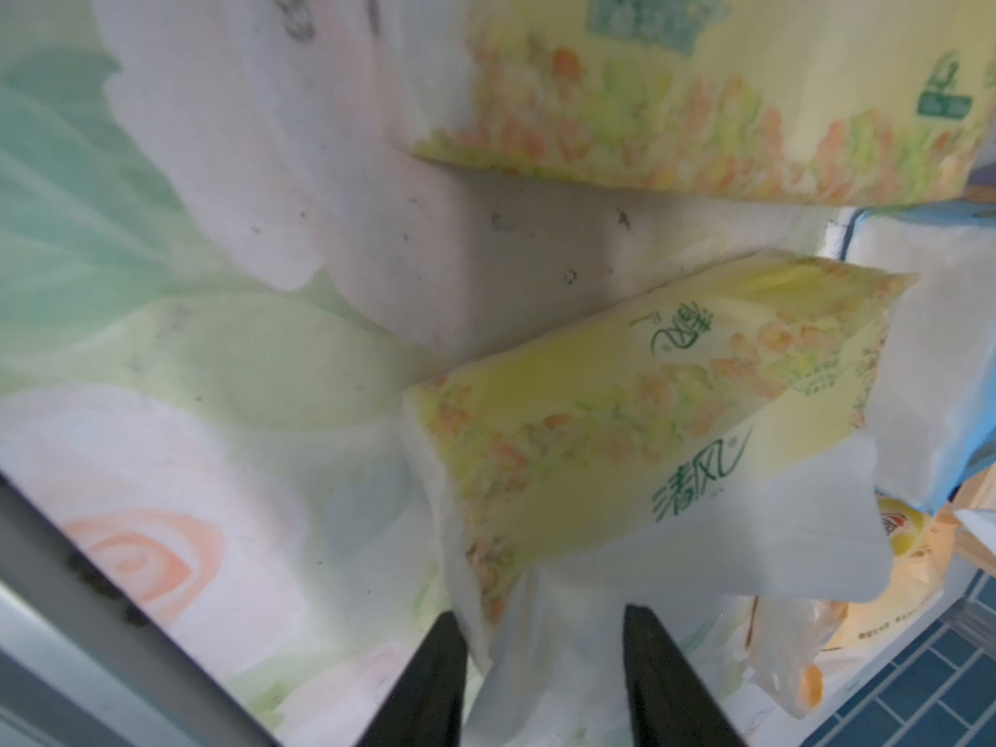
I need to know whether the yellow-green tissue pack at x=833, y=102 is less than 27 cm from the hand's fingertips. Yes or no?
yes
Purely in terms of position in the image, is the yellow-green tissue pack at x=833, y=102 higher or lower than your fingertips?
higher
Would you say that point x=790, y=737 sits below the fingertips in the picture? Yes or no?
yes
